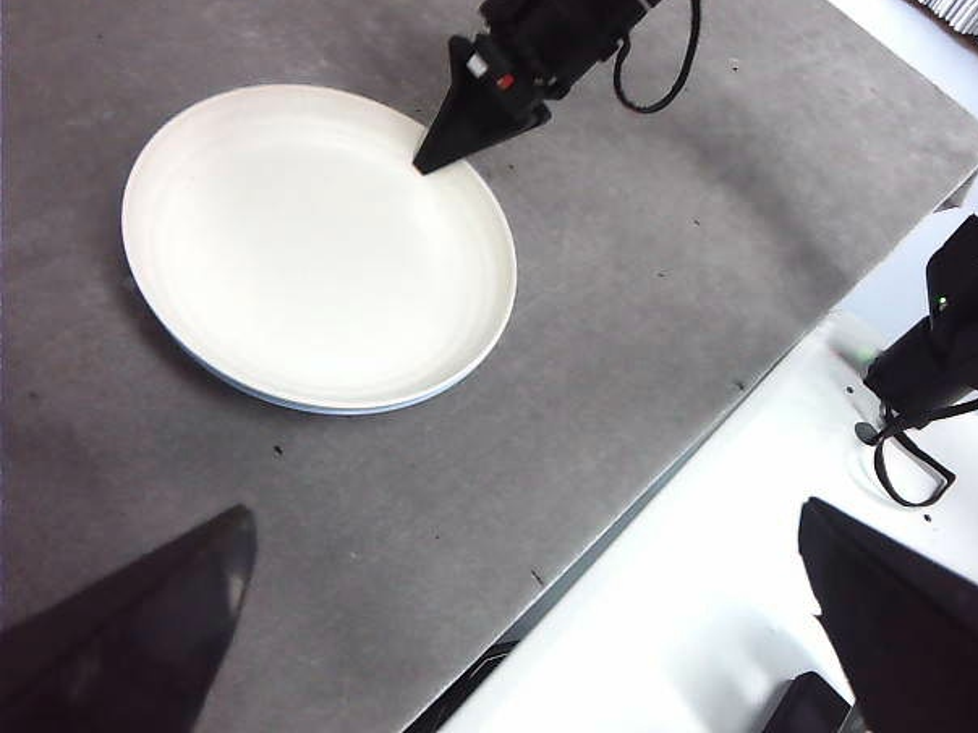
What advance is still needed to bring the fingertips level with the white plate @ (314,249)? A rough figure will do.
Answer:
0.34 m
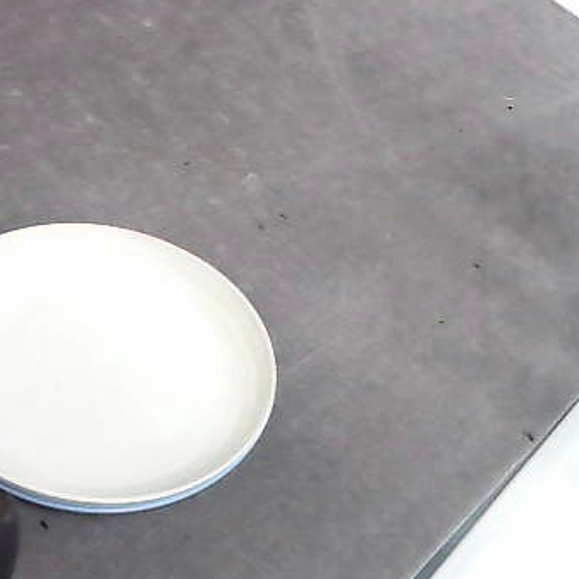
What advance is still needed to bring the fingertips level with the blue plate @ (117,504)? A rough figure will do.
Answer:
0.25 m
